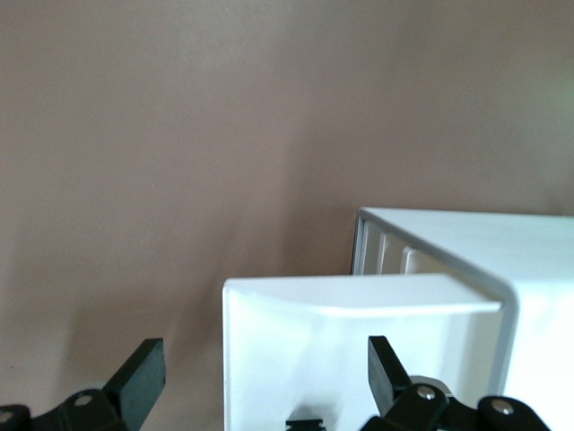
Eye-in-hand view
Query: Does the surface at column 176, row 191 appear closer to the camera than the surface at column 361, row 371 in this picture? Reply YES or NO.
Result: NO
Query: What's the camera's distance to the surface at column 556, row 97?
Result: Along the camera's viewing axis, the surface at column 556, row 97 is 19.4 in out.
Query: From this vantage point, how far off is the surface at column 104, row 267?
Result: Relative to the camera, the surface at column 104, row 267 sits at a depth of 17.6 in.
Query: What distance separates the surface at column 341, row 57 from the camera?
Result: The distance between the lens and the surface at column 341, row 57 is 17.1 in.
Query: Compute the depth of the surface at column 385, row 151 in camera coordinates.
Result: The distance between the lens and the surface at column 385, row 151 is 18.5 in.
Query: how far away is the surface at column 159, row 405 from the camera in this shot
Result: The distance between the camera and the surface at column 159, row 405 comes out to 19.8 in.
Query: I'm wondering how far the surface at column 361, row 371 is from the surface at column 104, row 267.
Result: From the surface at column 104, row 267 to the surface at column 361, row 371 it is 13.5 in.
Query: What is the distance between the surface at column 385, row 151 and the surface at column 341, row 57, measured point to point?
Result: The direct distance between the surface at column 385, row 151 and the surface at column 341, row 57 works out to 5.3 in.
